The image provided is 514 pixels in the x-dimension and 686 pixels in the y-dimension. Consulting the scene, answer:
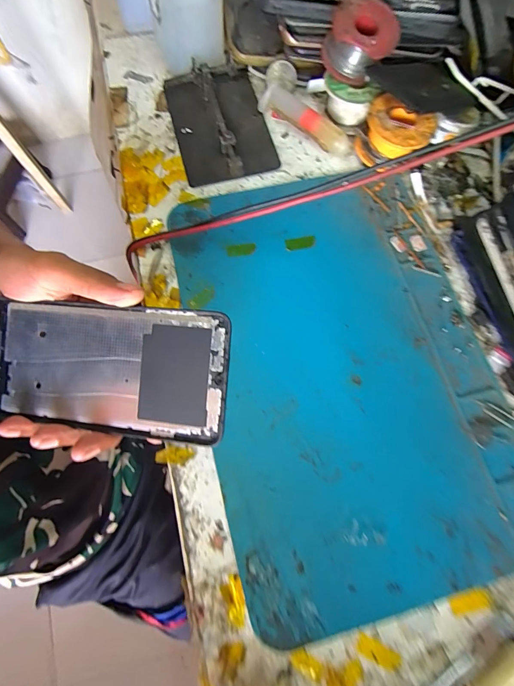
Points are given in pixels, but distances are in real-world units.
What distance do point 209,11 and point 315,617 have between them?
43.0cm

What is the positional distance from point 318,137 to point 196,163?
0.347ft

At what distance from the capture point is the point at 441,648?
20.4 cm

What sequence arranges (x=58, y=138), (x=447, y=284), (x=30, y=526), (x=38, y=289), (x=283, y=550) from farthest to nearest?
(x=58, y=138) > (x=30, y=526) > (x=447, y=284) > (x=283, y=550) > (x=38, y=289)

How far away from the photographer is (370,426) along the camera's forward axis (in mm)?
228

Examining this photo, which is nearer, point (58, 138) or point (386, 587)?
point (386, 587)

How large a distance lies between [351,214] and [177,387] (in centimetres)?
19.5

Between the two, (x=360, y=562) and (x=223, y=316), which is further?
(x=360, y=562)

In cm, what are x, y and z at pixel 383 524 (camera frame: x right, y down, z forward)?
(7.5, 10.9, 21.5)

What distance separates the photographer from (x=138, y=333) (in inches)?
7.25

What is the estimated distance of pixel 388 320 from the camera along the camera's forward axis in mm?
248

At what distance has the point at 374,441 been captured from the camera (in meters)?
0.226

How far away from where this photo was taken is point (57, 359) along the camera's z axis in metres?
0.190

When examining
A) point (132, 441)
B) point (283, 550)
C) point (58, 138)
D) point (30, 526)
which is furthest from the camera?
point (58, 138)

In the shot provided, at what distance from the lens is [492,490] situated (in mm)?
226

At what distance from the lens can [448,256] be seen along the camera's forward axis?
0.266 meters

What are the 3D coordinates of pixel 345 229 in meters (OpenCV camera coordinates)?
(0.068, -0.092, 0.263)

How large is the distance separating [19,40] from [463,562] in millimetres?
1687

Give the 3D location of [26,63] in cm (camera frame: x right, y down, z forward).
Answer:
(-83.1, -100.4, 107.0)

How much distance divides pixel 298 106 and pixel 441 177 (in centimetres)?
13.3

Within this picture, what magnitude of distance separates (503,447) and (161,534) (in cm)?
45.6

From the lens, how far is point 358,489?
218 mm
